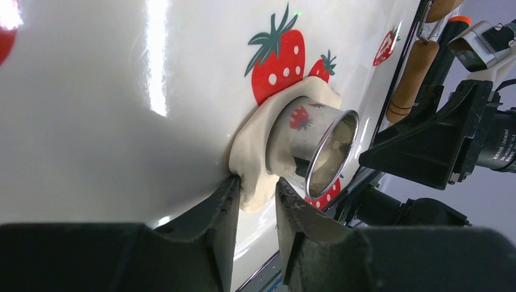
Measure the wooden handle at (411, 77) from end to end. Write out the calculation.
Physical size ≈ 11.2 cm
Opposite edges: (391, 122), (427, 43)
Size in the image = √((427 - 391)² + (122 - 43)²) = 87 px
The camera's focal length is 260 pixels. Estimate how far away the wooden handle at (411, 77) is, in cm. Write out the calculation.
Distance = focal length · physical size / size in the image = 260 · 11.2 / 87 = 33.5 cm
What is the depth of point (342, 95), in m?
0.225
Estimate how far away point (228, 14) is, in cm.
10.3
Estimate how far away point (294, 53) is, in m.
0.148
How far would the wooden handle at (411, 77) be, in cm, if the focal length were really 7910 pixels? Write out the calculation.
Distance = focal length · physical size / size in the image = 7910 · 11.2 / 87 = 1018.3 cm
